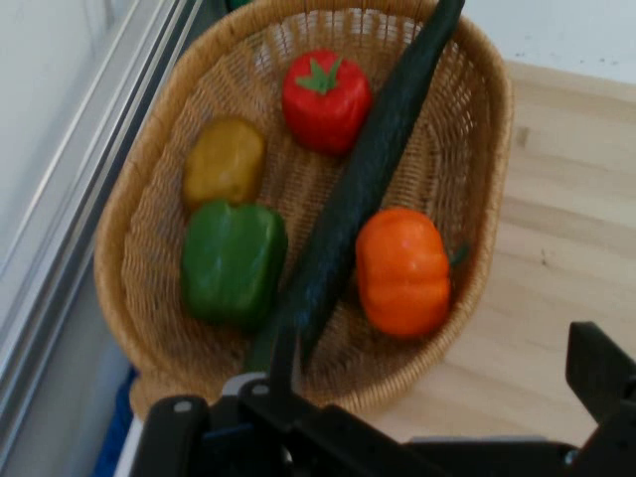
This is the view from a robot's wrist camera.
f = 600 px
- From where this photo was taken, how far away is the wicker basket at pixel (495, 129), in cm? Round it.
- Relative to the camera, the wicker basket at pixel (495, 129) sits at a depth of 42cm.
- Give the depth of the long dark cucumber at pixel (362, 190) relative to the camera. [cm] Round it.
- In camera coordinates, the long dark cucumber at pixel (362, 190) has a depth of 43cm.
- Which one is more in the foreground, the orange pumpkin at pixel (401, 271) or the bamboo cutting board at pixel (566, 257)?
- Of the orange pumpkin at pixel (401, 271) and the bamboo cutting board at pixel (566, 257), the shallower in depth is the orange pumpkin.
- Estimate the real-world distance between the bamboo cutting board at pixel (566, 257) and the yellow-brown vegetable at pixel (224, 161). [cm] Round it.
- The bamboo cutting board at pixel (566, 257) and the yellow-brown vegetable at pixel (224, 161) sit about 26cm from each other.
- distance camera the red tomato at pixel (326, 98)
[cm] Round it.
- The red tomato at pixel (326, 98) sits 46cm from the camera.
